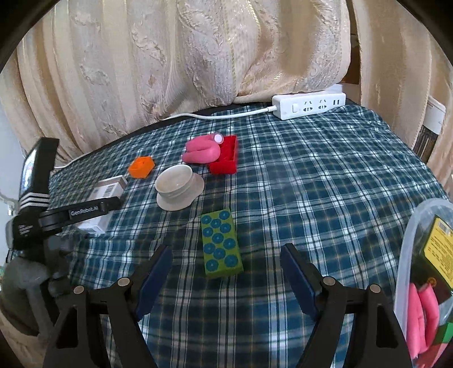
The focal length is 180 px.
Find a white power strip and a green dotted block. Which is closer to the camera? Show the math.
White power strip: pixel (297, 105), depth: about 27.7 cm
Green dotted block: pixel (220, 249), depth: about 13.8 cm
Compare the depths: 13.8 < 27.7
Closer to the camera: green dotted block
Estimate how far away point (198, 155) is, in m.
0.20
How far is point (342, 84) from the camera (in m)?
0.33
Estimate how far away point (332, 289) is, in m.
0.06
